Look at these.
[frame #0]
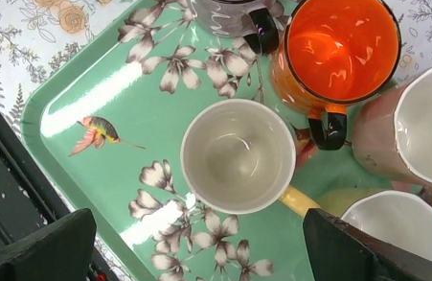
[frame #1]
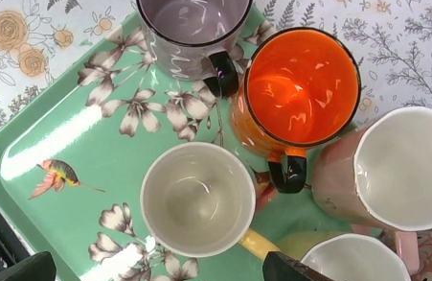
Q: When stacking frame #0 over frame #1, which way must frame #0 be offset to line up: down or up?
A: Down.
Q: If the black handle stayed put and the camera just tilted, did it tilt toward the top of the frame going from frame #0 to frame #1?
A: Yes.
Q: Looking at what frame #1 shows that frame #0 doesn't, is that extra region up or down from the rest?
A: Up.
